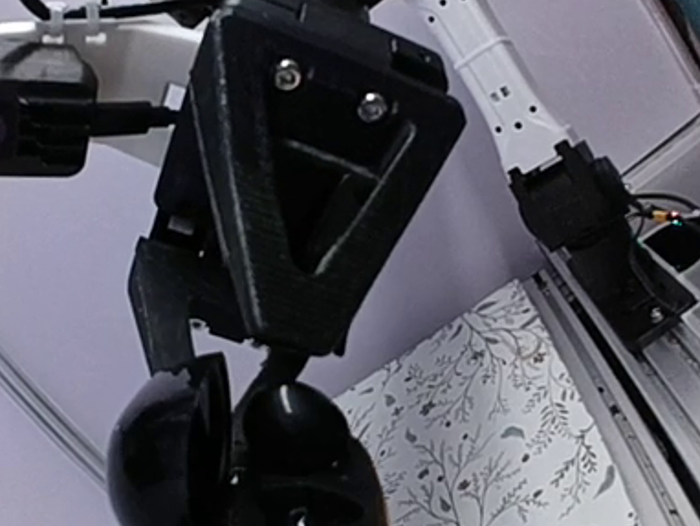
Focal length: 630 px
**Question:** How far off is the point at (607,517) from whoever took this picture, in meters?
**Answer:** 0.355 m

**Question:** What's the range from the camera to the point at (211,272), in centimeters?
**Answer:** 18.7 cm

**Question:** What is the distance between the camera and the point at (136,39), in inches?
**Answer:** 6.6 in

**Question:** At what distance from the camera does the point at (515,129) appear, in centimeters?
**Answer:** 48.7 cm

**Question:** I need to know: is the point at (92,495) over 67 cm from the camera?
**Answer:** yes

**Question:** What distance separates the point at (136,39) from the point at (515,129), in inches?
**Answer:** 14.8 in

